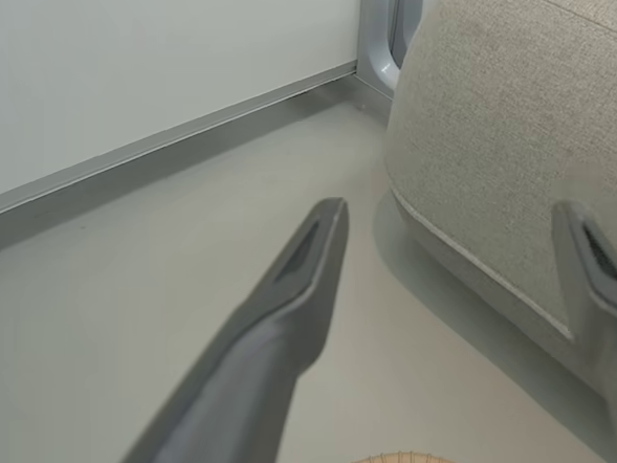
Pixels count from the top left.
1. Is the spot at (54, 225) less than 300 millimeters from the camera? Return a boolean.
False
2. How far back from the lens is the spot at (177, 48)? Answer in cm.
Roughly 52.2 centimeters from the viewpoint.
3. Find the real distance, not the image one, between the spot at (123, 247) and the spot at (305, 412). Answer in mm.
roughly 253 millimeters
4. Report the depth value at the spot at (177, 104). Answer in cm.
Maybe 56.3 centimeters.
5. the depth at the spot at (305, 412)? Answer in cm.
Somewhere near 44.7 centimeters.
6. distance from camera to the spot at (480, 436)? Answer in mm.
It's about 428 millimeters away.
